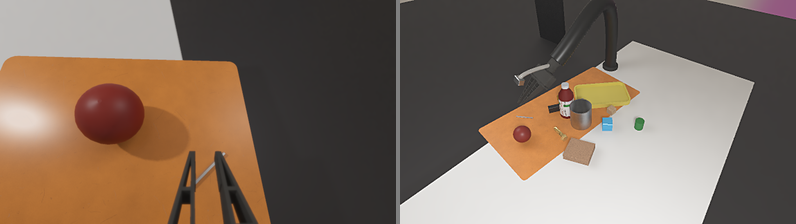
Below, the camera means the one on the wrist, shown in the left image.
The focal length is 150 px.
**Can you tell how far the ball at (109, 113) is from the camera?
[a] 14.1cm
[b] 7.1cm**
a

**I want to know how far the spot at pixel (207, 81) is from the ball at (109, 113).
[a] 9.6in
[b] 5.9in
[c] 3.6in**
b

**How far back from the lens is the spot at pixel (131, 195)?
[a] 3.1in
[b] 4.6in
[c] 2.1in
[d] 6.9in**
d

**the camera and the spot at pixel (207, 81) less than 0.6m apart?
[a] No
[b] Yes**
b

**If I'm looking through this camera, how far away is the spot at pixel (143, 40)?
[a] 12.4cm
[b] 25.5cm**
b

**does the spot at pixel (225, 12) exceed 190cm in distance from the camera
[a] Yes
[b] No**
b

